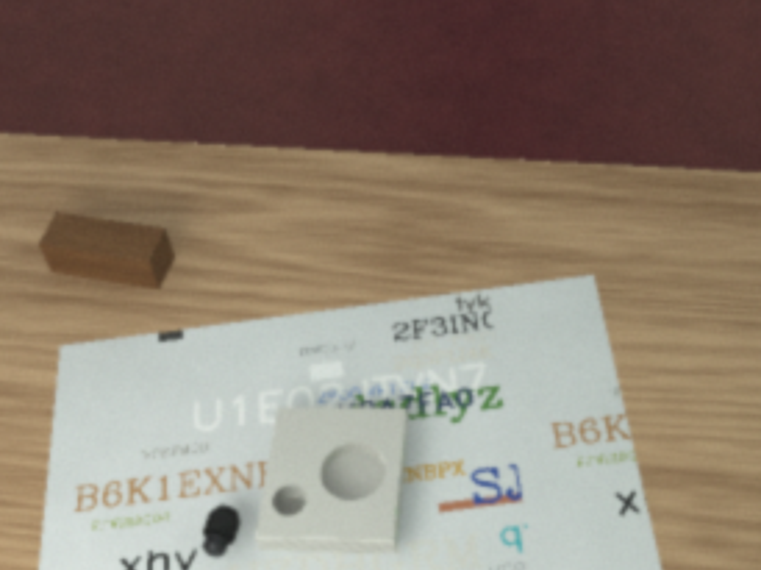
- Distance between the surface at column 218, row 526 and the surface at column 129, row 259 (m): 0.27
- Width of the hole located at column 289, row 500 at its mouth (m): 0.03
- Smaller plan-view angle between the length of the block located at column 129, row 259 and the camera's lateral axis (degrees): 16
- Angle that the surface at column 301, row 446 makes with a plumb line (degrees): 90
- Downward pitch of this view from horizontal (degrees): 51
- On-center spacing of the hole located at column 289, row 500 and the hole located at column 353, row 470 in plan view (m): 0.05
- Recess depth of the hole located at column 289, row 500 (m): 0.02
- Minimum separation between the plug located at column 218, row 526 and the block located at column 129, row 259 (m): 0.24
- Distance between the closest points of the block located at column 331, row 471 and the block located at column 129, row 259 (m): 0.18
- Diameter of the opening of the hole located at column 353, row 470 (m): 0.05
